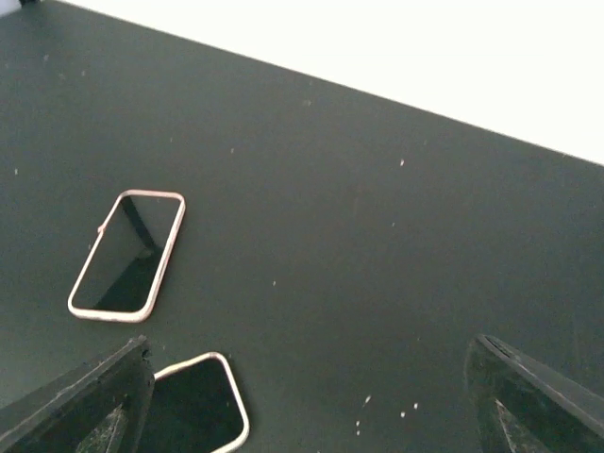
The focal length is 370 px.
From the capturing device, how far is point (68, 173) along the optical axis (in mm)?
446

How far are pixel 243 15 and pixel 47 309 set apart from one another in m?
0.519

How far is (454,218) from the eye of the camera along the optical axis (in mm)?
440

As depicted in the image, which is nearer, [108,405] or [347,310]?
[108,405]

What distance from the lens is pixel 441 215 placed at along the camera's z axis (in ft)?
1.446

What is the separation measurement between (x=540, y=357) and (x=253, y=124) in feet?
1.432

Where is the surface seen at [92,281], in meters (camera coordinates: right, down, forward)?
(-0.200, 0.052, 0.356)

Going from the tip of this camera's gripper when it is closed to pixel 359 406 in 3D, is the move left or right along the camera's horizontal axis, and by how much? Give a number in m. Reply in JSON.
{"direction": "right", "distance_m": 0.048}

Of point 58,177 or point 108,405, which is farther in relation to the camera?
point 58,177

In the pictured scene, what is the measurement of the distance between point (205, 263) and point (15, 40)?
59.1cm

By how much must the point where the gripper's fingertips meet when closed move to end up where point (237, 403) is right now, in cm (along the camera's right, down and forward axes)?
(-5.2, 11.0, 20.3)

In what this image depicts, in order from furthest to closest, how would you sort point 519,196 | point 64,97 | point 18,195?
point 64,97, point 519,196, point 18,195

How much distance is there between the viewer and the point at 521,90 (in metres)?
0.504

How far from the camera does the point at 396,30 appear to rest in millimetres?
518

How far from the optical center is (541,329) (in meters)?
0.357

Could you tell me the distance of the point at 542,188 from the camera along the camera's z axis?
0.483m

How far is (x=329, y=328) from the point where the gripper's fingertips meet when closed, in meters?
0.258

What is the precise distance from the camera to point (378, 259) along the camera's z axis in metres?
0.397

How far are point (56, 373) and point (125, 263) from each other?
0.110 meters

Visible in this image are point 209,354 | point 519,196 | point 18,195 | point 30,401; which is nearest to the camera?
point 30,401

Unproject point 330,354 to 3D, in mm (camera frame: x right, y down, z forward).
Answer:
(29, 113, 330)

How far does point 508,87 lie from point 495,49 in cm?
5.7

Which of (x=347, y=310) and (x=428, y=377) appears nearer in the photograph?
(x=428, y=377)

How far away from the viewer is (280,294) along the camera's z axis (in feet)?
1.192

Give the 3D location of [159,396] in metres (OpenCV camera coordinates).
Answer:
(-0.112, 0.138, 0.298)

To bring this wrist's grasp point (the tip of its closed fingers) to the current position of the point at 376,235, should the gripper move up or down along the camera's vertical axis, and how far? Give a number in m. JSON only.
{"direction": "up", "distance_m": 0.025}

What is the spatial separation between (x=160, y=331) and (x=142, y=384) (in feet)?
0.870
